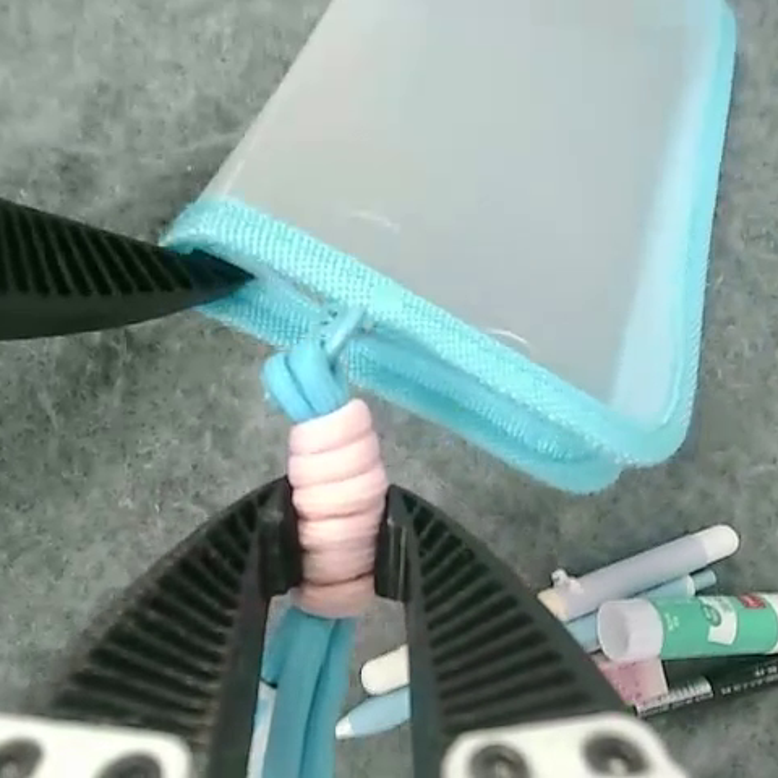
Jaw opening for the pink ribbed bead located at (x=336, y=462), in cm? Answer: ~1.6 centimetres
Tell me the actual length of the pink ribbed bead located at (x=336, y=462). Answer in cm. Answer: ~3.6 centimetres
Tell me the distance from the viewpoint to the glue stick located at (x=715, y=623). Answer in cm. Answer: ~24.9 centimetres
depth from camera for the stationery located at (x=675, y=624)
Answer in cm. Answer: ~24.5 centimetres
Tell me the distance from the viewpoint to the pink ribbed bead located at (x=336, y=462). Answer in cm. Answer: ~12.9 centimetres
